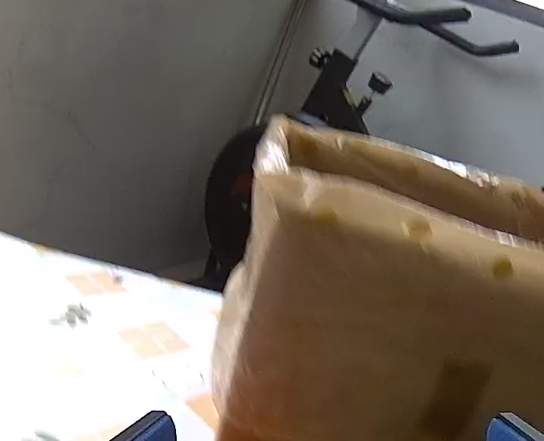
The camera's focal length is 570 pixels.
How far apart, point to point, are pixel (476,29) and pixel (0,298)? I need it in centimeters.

Straight line: 123.0 centimeters.

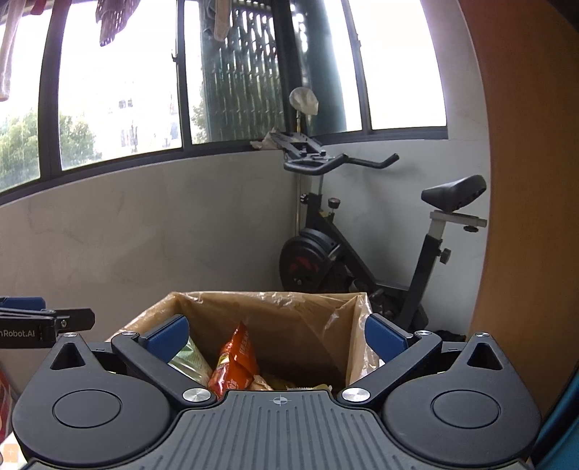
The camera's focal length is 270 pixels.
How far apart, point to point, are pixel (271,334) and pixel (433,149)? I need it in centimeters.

Straight line: 100.7 centimeters.

